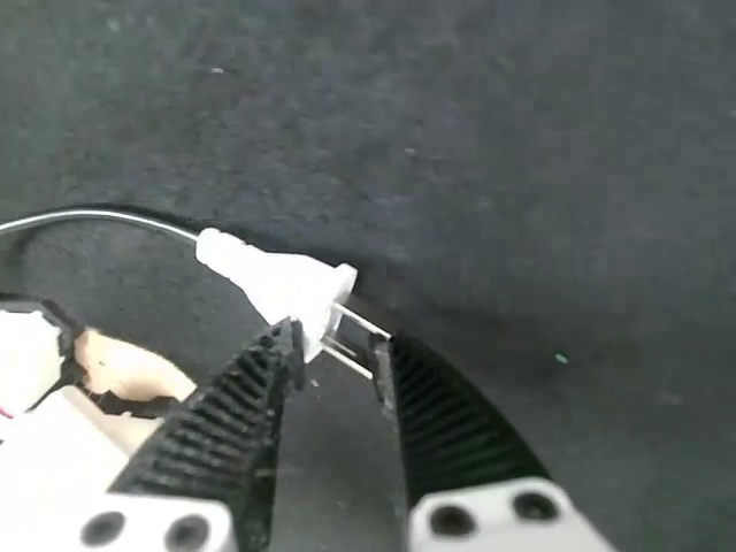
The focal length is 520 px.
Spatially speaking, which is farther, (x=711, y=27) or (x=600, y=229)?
(x=600, y=229)

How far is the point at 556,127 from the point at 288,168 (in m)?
0.057

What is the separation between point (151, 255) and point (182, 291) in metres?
0.013

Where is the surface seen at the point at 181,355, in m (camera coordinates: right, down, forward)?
(-0.055, 0.027, 0.160)

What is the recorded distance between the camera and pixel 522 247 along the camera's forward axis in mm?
115

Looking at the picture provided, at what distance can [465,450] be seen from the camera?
0.089 metres

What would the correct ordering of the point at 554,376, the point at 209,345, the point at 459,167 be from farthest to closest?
the point at 209,345
the point at 554,376
the point at 459,167

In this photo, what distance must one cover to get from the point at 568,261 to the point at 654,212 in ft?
0.063

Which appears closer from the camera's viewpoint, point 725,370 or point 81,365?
point 725,370

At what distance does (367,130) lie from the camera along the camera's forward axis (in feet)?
0.357

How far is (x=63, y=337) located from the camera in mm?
163

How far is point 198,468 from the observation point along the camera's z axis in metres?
0.085

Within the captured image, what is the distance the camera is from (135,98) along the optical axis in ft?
0.382

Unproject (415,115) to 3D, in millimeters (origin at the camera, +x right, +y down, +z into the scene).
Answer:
(11, -31, 105)

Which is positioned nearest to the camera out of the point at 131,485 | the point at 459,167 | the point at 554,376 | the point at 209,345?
the point at 131,485

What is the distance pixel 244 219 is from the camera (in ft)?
0.417

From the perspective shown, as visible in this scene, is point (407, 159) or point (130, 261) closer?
point (407, 159)

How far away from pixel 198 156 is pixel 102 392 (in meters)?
0.102

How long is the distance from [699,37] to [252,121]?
0.278 ft

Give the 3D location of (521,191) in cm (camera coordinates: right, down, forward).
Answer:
(3.3, -1.6, 10.9)

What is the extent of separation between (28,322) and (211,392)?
94mm

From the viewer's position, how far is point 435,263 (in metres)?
0.123

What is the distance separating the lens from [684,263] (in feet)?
0.358
